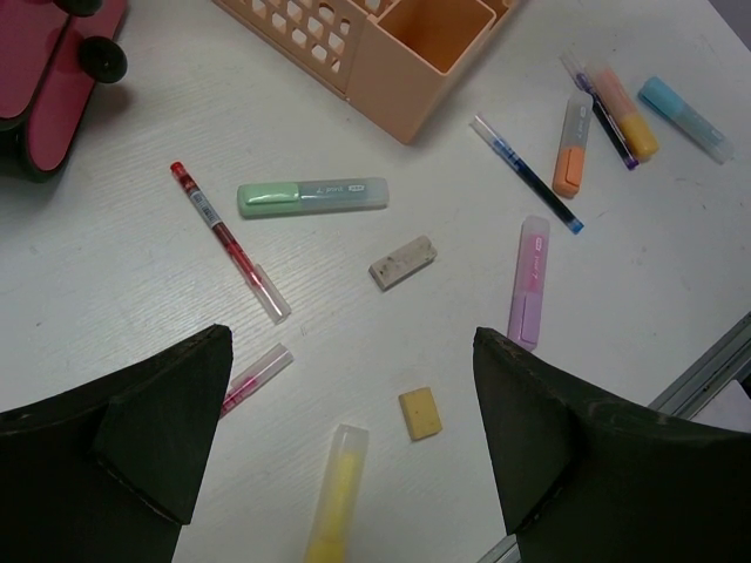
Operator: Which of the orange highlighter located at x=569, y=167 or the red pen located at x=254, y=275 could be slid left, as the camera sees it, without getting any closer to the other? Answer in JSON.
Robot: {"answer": "the red pen"}
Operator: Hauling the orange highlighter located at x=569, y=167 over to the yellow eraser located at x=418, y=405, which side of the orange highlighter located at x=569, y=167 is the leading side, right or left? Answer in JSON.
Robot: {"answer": "left"}
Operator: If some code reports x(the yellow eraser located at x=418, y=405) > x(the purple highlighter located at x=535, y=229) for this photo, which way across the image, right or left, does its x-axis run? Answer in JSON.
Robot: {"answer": "left"}
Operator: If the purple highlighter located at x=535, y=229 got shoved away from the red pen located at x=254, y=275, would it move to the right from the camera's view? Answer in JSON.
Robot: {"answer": "yes"}
